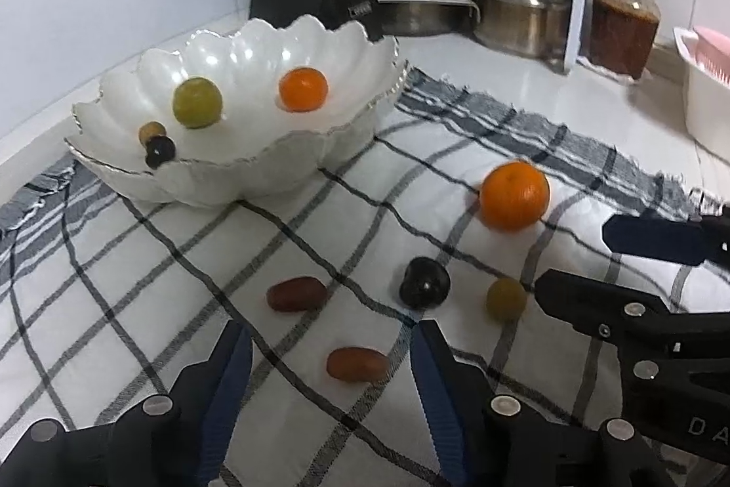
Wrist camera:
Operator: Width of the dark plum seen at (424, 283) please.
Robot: 2.6 cm
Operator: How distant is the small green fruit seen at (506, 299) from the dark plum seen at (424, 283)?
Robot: 4.5 cm
